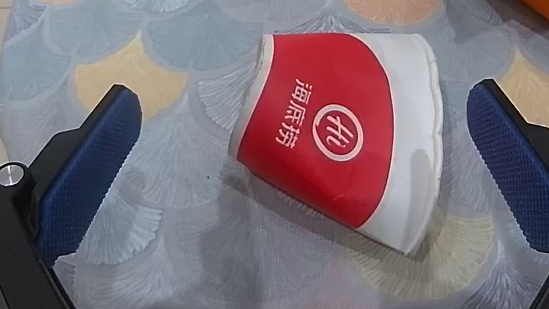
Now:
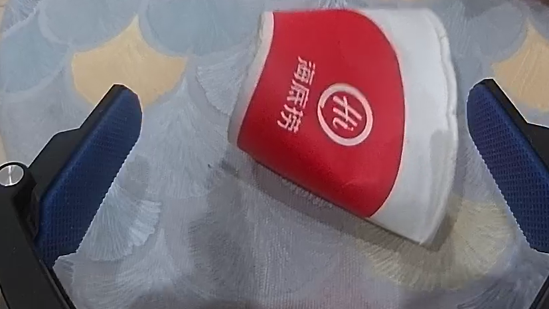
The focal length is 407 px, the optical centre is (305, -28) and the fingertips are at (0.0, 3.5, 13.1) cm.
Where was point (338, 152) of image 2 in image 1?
[331, 167]
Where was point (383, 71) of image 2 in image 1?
[374, 92]
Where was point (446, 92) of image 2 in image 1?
[433, 114]
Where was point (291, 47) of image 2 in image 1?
[289, 68]
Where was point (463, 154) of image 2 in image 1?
[448, 172]
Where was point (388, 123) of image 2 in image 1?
[377, 142]
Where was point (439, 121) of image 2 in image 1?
[425, 141]
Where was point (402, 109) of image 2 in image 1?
[391, 128]
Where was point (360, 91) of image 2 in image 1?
[352, 111]
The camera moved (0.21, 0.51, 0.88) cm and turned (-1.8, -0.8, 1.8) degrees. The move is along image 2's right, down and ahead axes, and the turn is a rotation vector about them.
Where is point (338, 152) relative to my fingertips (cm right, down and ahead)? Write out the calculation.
Match in image 1: (331, 167)
Lens distortion: too large to triangulate
Depth ≈ 11.4 cm
Right of the camera ≈ 1.0 cm
Down from the camera ≈ 5.4 cm
Offset = (right, down, depth) − fingertips = (1.0, 5.4, 11.4) − (0.0, 3.5, 13.1) = (1.0, 1.9, -1.7) cm
Between the fingers? maybe
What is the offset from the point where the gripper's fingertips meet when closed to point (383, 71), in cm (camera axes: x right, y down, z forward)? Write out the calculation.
Match in image 1: (374, 92)
Lens distortion: small
With the camera's turn undone = (374, 92) rotated by (1.8, 0.8, -1.8) degrees = (383, 76)
Disparity in y = 76 − 71 = 5 px, too small to triangulate
Depth ≈ 13.7 cm
Right of the camera ≈ 2.7 cm
Down from the camera ≈ 3.5 cm
Offset = (right, down, depth) − fingertips = (2.7, 3.5, 13.7) − (0.0, 3.5, 13.1) = (2.7, 0.0, 0.6) cm
Between the fingers? maybe
